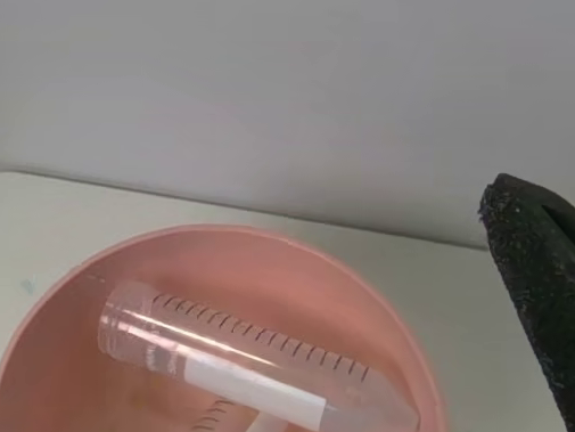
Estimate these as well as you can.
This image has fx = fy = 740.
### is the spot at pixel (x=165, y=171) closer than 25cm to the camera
no

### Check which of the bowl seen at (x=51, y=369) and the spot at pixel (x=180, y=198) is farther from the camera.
That's the spot at pixel (x=180, y=198).

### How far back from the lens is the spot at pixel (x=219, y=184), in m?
About 0.369m.

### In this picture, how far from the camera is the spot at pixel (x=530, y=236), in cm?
Around 11.4cm.

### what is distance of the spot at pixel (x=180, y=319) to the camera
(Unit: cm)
It's roughly 28.1cm from the lens.

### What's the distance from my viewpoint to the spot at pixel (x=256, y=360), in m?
It's roughly 0.269m from the lens.

